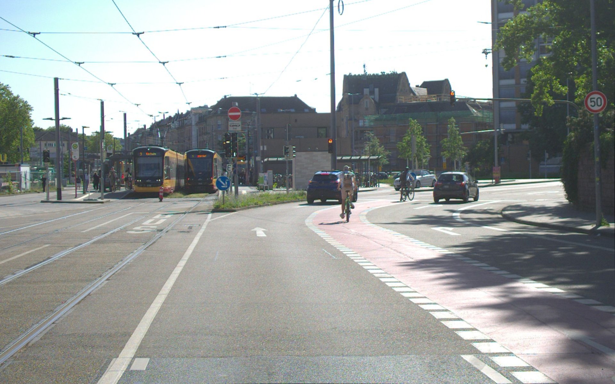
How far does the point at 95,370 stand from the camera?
8698 millimetres

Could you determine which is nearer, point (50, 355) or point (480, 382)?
point (480, 382)

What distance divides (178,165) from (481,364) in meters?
66.9

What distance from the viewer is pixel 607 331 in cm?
1059

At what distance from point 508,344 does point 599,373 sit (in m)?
1.57

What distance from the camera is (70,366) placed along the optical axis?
8895 millimetres

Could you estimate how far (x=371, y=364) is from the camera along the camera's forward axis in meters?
9.03

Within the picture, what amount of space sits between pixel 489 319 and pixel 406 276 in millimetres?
5499

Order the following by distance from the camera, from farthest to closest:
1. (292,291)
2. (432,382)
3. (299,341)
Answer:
(292,291)
(299,341)
(432,382)

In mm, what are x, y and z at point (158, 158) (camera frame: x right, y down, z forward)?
(-9924, -1977, 74038)

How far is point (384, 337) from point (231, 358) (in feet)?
5.53

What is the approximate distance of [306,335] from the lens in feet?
34.6

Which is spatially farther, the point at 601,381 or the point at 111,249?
the point at 111,249

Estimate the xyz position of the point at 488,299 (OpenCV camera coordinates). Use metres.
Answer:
(2.24, 1.35, 13.42)

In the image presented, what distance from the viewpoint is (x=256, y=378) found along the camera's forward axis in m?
8.32

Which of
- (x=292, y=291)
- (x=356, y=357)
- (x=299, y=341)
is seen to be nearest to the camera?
(x=356, y=357)

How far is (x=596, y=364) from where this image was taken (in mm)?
8786

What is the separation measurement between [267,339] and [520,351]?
7.71ft

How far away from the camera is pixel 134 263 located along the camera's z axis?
19.6 m

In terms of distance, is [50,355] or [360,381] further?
[50,355]

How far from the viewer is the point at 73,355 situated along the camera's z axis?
9.42m

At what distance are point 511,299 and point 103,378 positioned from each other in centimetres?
644

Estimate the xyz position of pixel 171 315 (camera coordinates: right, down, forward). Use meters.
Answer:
(-1.49, 1.40, 12.15)
